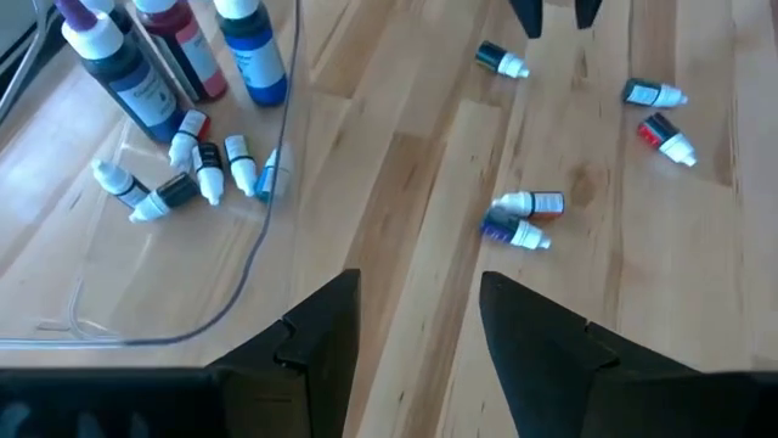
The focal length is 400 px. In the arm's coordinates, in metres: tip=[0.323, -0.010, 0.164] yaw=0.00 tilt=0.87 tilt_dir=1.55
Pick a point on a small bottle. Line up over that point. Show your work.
Small bottle: pixel (658, 132)
Where the gripper would land: (401, 380)
Gap right in the image: about 0.205 m
Gap up in the image: about 0.180 m
Image right, in the arm's axes = (cos(yaw), sin(yaw)) = (cos(0.00), sin(0.00)) = (1.000, 0.000)
Image up, in the arm's axes = (-sin(yaw), cos(yaw)) = (0.000, 1.000)
Move = gap right * image right + gap up * image up = 0.205 * (1.000, 0.000) + 0.180 * (0.000, 1.000) = (0.205, 0.180) m
New position = tip + move = (0.323, -0.010) + (0.205, 0.180) = (0.528, 0.170) m
Distance to move = sqrt(0.205^2 + 0.180^2) = 0.273 m
Lined up before moving (within 0.02 m)? 0.273 >= 0.02, so no
